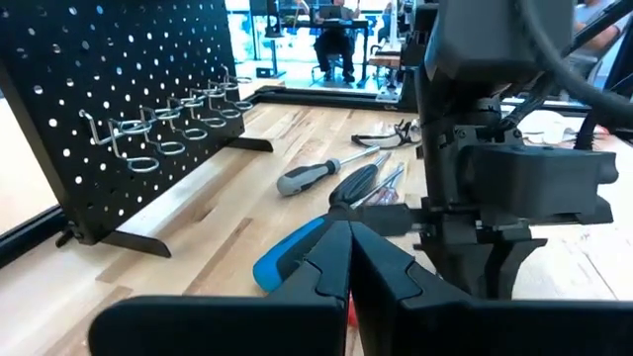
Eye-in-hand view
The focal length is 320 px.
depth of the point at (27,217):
37.4 cm
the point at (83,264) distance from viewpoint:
33.0 cm
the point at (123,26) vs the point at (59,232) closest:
The point at (123,26)
